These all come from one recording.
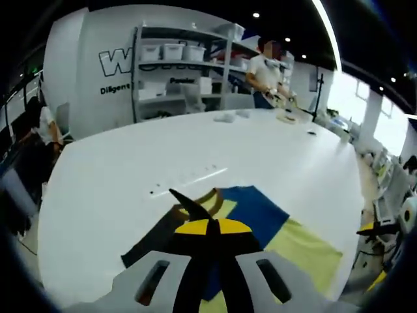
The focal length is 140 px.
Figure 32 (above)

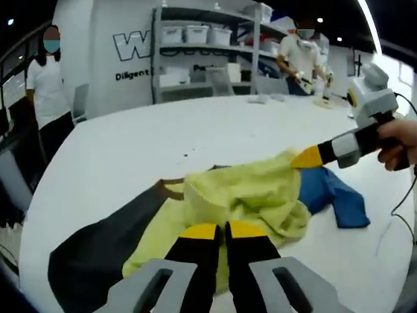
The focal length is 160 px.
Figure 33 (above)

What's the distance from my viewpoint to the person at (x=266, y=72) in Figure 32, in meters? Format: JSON {"value_m": 1.26}
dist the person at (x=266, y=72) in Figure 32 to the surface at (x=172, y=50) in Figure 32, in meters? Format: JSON {"value_m": 1.27}
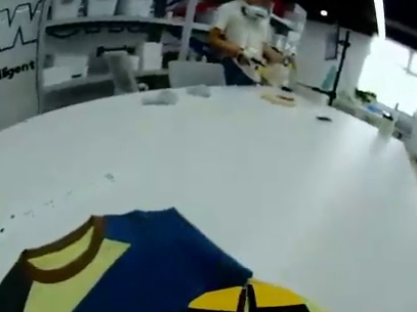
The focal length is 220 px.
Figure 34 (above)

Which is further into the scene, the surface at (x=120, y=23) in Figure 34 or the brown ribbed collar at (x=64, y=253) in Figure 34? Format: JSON {"value": "surface at (x=120, y=23) in Figure 34"}
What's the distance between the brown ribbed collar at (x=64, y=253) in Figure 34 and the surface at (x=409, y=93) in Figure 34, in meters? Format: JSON {"value_m": 5.92}
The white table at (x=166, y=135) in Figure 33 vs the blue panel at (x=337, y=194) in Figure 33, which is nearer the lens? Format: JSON {"value": "blue panel"}
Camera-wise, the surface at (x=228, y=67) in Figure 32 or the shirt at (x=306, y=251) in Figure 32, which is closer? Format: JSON {"value": "shirt at (x=306, y=251) in Figure 32"}
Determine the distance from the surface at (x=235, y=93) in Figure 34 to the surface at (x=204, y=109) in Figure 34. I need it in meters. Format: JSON {"value_m": 0.45}
